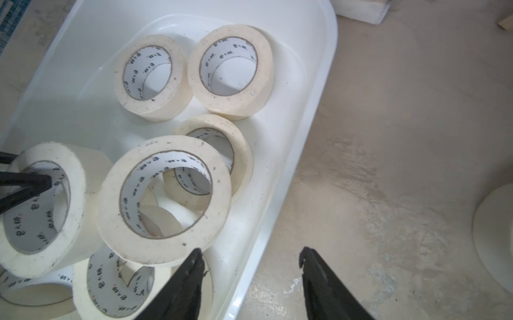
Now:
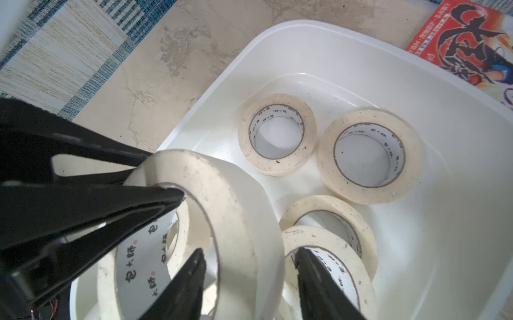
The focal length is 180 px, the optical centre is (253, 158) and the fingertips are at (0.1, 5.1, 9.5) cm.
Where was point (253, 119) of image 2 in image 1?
[126, 68]
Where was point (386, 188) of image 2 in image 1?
[246, 90]
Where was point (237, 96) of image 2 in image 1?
[105, 50]
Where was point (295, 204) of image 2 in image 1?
[174, 132]
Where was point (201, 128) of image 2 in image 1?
[69, 90]
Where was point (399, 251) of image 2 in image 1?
[279, 147]
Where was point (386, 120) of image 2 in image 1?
[238, 30]
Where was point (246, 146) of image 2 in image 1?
[122, 96]
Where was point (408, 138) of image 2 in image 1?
[258, 41]
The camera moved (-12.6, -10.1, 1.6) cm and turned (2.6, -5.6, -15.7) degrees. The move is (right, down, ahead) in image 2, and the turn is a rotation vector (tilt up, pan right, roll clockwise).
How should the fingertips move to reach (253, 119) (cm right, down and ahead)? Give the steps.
Match in image 1: (126, 68)
Lens distortion: small
Without the rotation = (126, 68) rotated by (-2.6, 5.6, 15.7) degrees = (178, 56)
Parallax in x = 178 − 253 = -75 px
Pixels from centre = 178 − 253 = -75 px
Depth = (focal length × move right − pixels from centre × move ahead) ÷ parallax = (180 × (-12.6) − (-75) × 1.6) ÷ (-75) = (-2268 − (-120)) ÷ (-75) = -2148 ÷ (-75) = 28.6 cm
Right of the camera ≈ 0.1 cm
Down from the camera ≈ -5.8 cm
From the fingertips = (right, down, depth) − fingertips = (0.1, -5.8, 28.6) − (0.1, 5.1, 9.5) = (0.0, -10.9, 19.1) cm
Is that point where the fingertips would close? no
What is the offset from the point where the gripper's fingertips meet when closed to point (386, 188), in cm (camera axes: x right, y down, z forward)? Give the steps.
Match in image 1: (246, 90)
Lens distortion: small
Without the rotation = (246, 90) rotated by (-2.6, 5.6, 15.7) degrees = (281, 102)
Parallax in x = 281 − 386 = -105 px
Pixels from centre = 281 − 253 = 28 px
Depth = (focal length × move right − pixels from centre × move ahead) ÷ parallax = (180 × (-12.6) − 28 × 1.6) ÷ (-105) = (-2268 − 44.8) ÷ (-105) = -2312.8 ÷ (-105) = 22.0 cm
Right of the camera ≈ 16.2 cm
Down from the camera ≈ 3.5 cm
From the fingertips = (right, down, depth) − fingertips = (16.2, 3.5, 22.0) − (0.1, 5.1, 9.5) = (16.1, -1.6, 12.5) cm
Is that point where the fingertips would close? no
